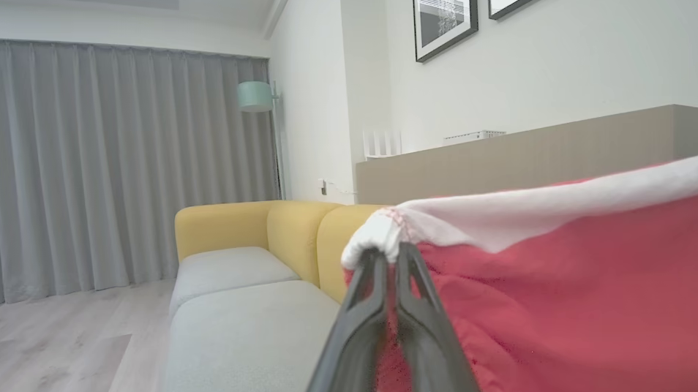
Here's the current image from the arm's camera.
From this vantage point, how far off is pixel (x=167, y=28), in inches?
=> 137.2 inches
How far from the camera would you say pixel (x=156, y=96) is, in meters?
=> 3.482 meters
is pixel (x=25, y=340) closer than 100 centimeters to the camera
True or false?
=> false
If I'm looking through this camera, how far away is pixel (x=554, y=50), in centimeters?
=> 113.4 centimeters
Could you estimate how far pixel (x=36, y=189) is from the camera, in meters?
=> 3.158 meters
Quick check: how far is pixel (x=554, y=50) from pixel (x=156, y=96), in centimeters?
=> 338.6 centimeters
